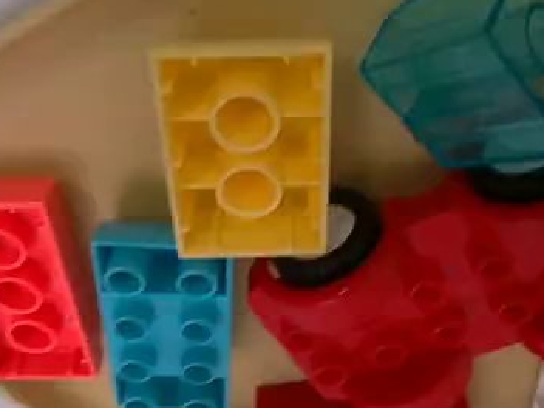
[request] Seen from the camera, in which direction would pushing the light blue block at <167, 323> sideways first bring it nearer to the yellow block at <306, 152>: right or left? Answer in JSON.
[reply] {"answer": "right"}
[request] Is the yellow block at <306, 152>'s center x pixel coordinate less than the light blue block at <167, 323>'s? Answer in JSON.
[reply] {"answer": "no"}
